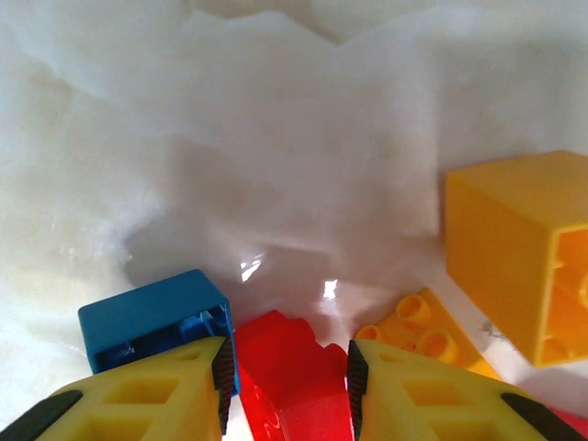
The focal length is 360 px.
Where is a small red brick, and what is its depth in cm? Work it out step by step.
Pixel: (292, 363)
Opposite edges: (240, 381), (346, 373)
Apparent size = √((346 − 240)² + (381 − 373)²) = 106 px
Real size ≈ 2.9 cm
Distance from the camera = focal length × real size ÷ apparent size = 360 × 2.9 ÷ 106 = 9.8 cm
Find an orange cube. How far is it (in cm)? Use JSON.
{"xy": [514, 248], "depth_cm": 7.2}
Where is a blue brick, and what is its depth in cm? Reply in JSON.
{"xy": [154, 317], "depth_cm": 8.6}
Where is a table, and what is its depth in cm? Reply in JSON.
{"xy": [276, 138], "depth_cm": 9.2}
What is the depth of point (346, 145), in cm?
9.4
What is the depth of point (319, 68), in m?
0.086
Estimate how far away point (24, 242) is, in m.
0.098
